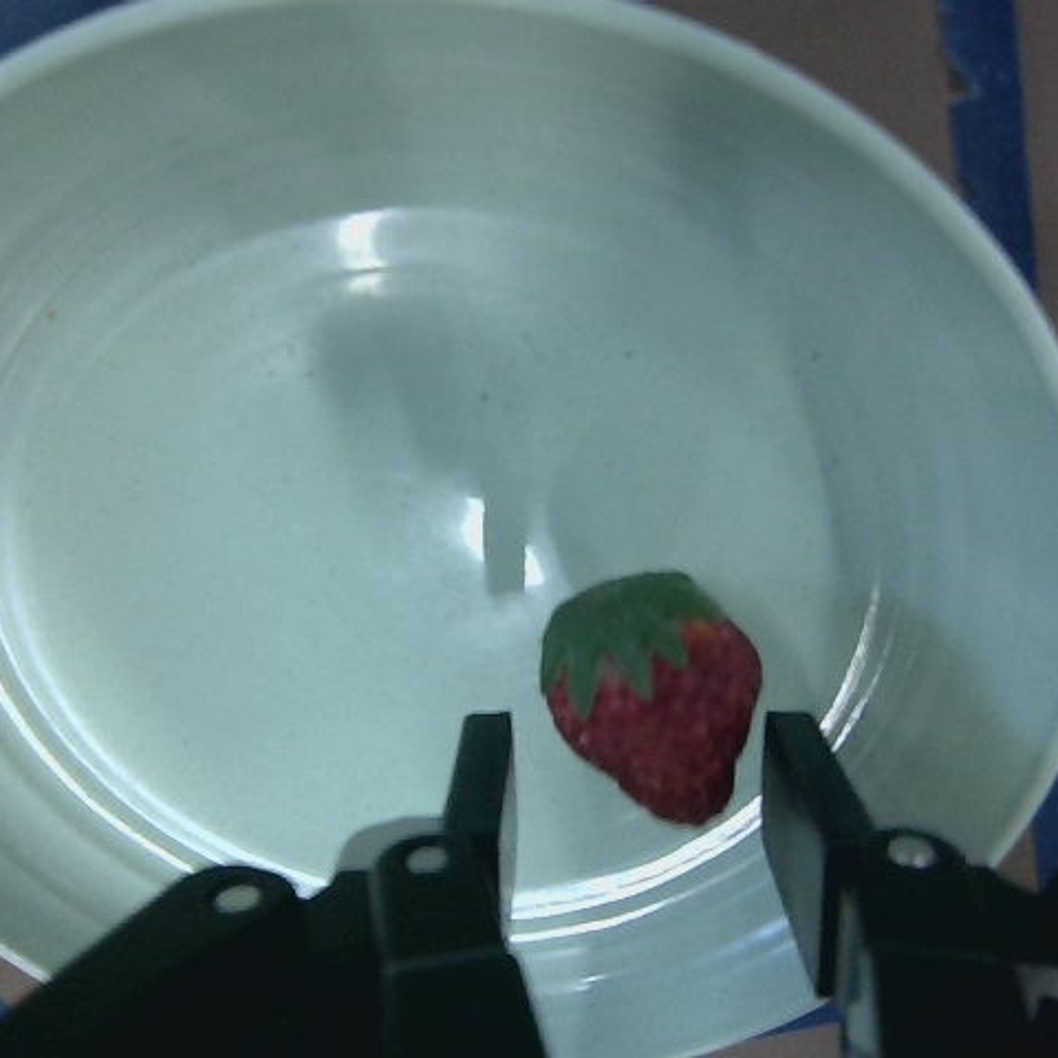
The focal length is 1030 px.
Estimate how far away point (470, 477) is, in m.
0.16
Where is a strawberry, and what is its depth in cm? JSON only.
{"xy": [651, 682], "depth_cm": 15.1}
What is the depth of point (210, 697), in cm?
18.0
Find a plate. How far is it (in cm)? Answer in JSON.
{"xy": [298, 340], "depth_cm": 14.7}
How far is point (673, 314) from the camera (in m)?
0.14
